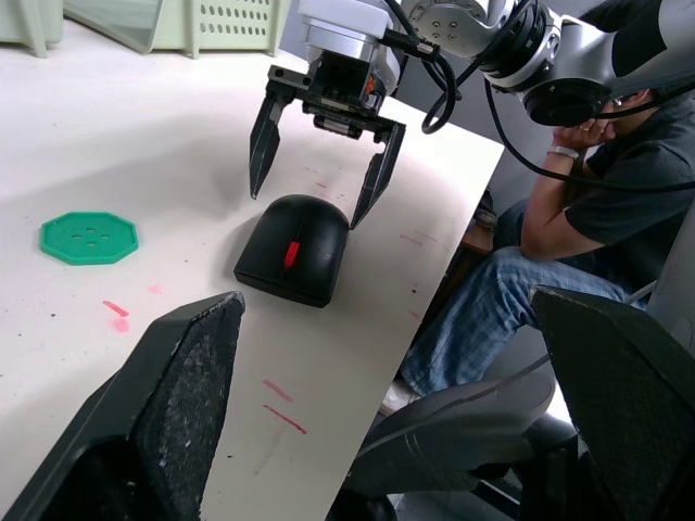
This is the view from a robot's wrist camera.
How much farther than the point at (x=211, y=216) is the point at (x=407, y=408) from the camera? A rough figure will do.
Around 22 centimeters

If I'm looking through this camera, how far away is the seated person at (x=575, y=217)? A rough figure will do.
Around 84 centimeters

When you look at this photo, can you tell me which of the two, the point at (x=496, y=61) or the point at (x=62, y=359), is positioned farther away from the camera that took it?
The point at (x=496, y=61)

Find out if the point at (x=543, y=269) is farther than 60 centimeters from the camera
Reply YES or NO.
YES

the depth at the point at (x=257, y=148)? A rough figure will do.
Around 29 centimeters

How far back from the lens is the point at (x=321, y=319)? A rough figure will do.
Around 25 centimeters

